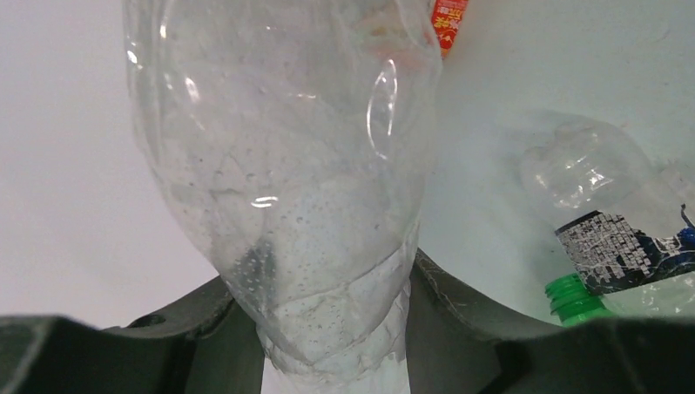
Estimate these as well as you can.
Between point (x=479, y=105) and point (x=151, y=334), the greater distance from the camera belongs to point (x=479, y=105).
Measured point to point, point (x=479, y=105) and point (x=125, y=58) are 18.4 in apart.
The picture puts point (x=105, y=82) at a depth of 19.9 in.
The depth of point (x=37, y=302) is 23.0 in.
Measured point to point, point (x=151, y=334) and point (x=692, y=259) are 8.4 in apart.
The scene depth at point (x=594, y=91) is 9.7 in.
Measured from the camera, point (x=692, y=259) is 6.5 in away.
